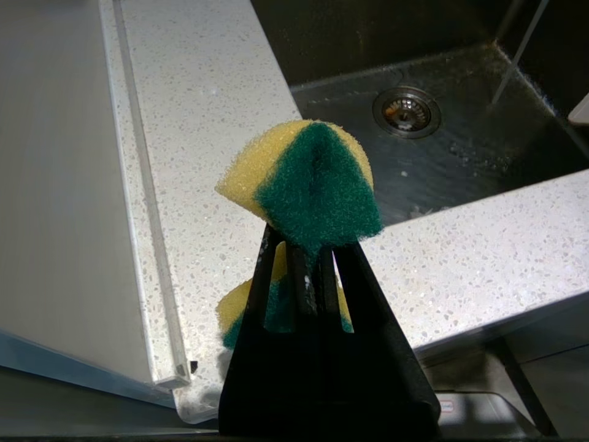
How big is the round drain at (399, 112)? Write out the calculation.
Actual size: about 11.7 cm
Edges: (373, 112), (439, 112)
Apparent size = 439 - 373 = 66 px
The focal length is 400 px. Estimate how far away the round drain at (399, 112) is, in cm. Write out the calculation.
Depth = focal length * actual size / apparent size = 400 * 11.7 / 66 = 70.9 cm
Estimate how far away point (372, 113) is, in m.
0.70
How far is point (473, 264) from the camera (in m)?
0.32
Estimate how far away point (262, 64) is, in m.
0.45
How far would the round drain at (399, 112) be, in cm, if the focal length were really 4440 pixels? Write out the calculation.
Depth = focal length * actual size / apparent size = 4440 * 11.7 / 66 = 787.1 cm
